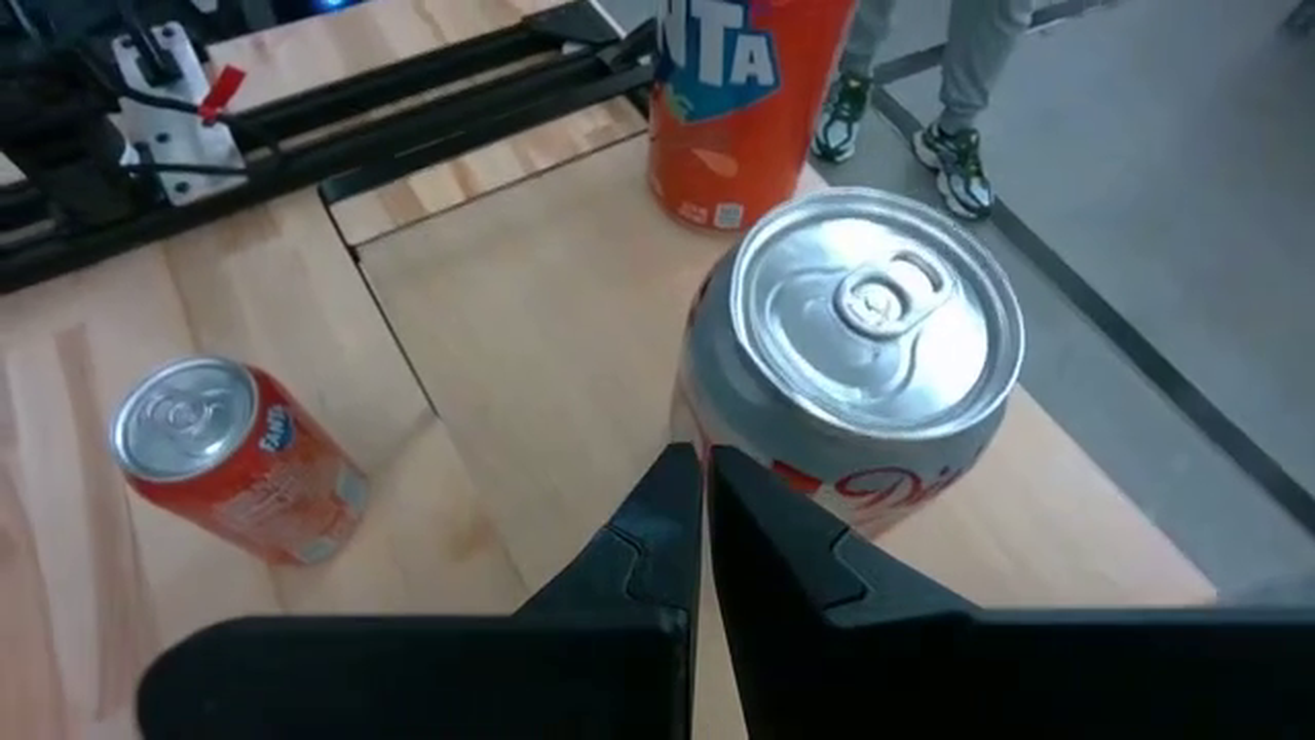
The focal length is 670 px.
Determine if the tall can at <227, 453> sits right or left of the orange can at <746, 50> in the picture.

left

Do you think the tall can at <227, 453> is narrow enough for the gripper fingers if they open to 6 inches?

yep

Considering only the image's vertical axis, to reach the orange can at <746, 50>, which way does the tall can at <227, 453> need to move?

up

